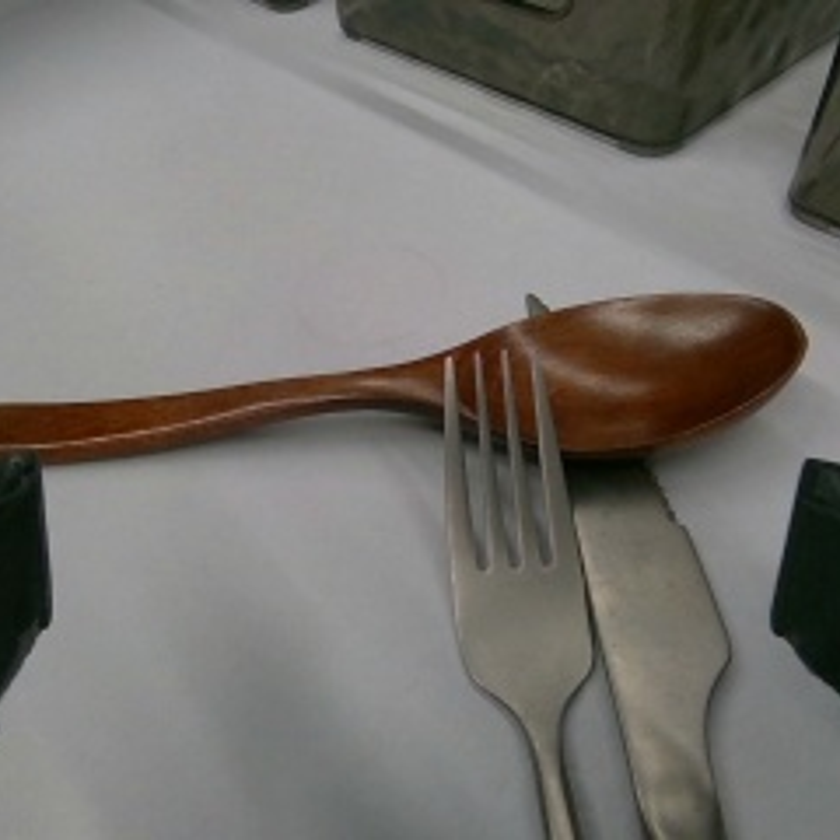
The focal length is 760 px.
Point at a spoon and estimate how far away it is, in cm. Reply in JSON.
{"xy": [663, 362], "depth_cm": 14.4}
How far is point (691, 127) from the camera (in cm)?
21.4
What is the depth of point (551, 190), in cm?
21.4
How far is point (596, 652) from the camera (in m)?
0.131
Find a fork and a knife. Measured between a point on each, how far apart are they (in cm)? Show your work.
Fork: at (516, 582), depth ~ 13.9 cm
Knife: at (659, 624), depth ~ 13.1 cm
Gap in the image plane ~ 2.3 cm
Depth gap = 13.9 - 13.1 = 0.8 cm
Distance = sqrt(gap in the image plane**2 + depth gap**2) = sqrt(2.3**2 + 0.8**2) = 2.4 cm
